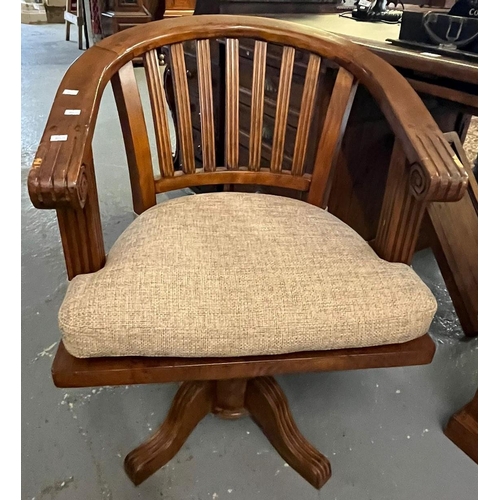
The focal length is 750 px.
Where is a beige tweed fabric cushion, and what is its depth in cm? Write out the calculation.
Pixel: (242, 285)
Edge pixels: (68, 288), (422, 282)
Size in pixels = √((422 − 68)² + (288 − 282)²) = 354 px
Actual size ≈ 51.6 cm
Depth = focal length × actual size ÷ size in pixels = 750 × 51.6 ÷ 354 = 109.3 cm
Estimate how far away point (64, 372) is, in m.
1.041
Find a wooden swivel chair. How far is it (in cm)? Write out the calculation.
Pixel: (236, 243)
Edge pixels: (228, 415), (248, 19)
Size in pixels = √((248 − 228)² + (415 − 19)²) = 397 px
Actual size ≈ 59.6 cm
Depth = focal length × actual size ÷ size in pixels = 750 × 59.6 ÷ 397 = 112.6 cm
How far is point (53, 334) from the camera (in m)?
1.641
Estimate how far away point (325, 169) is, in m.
1.348
